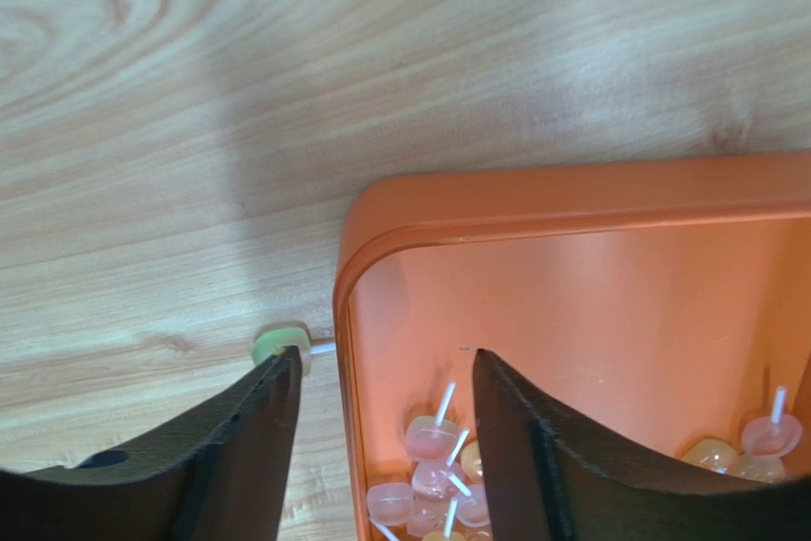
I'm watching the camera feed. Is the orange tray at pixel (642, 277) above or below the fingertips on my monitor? Above.
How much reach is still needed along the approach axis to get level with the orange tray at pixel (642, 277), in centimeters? 5.0 centimeters.
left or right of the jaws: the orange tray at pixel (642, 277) Right.
